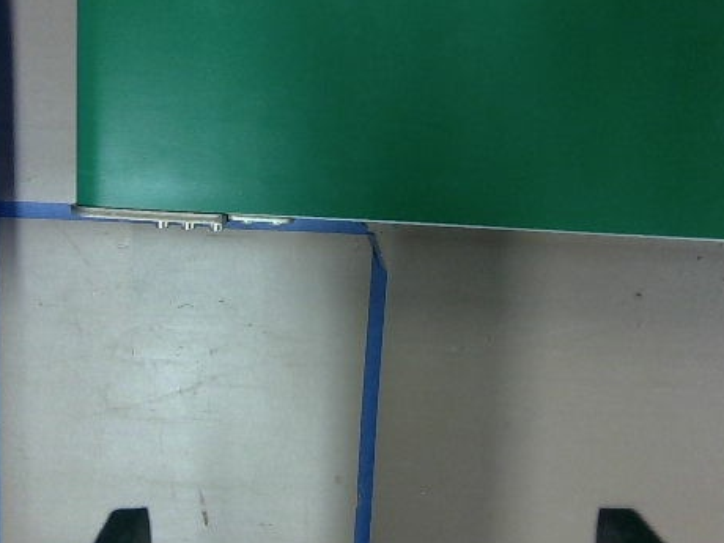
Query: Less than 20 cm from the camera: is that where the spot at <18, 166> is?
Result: No
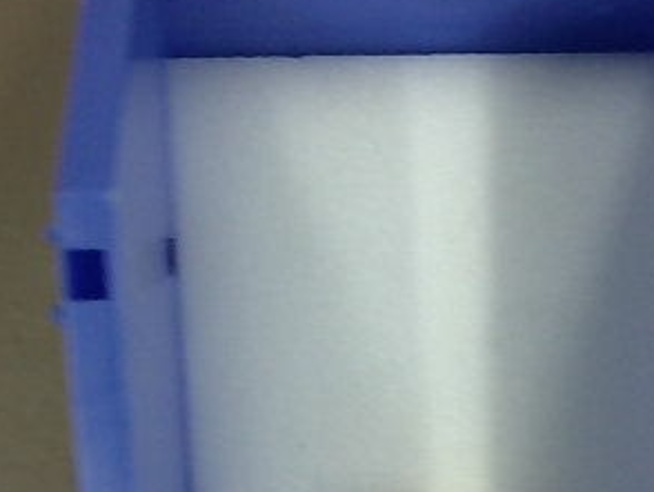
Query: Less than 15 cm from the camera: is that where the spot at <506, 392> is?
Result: No
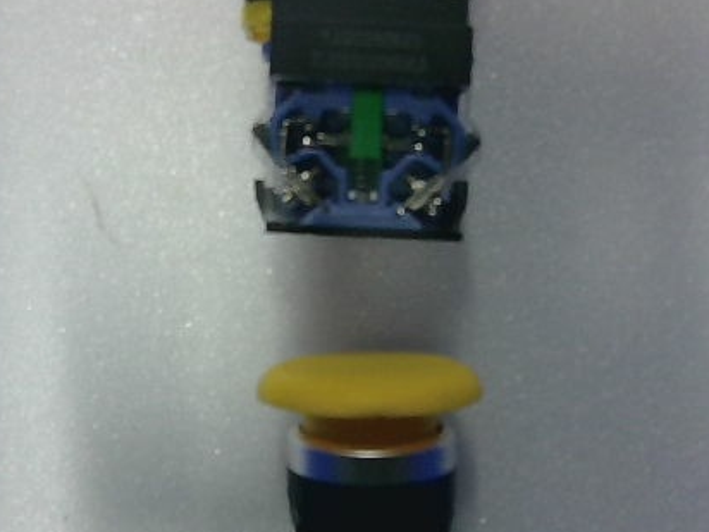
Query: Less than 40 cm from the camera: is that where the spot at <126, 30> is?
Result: Yes
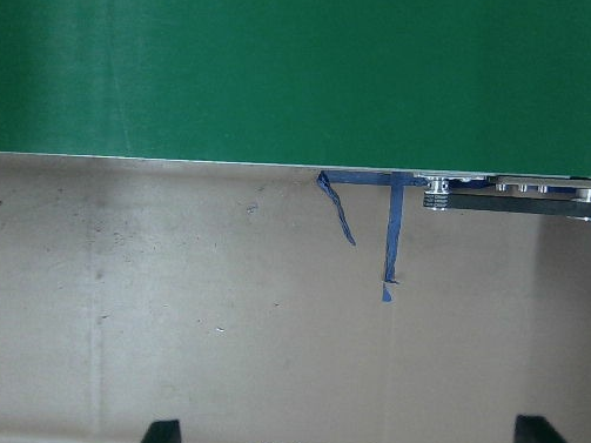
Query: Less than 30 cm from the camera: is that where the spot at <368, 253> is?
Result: No
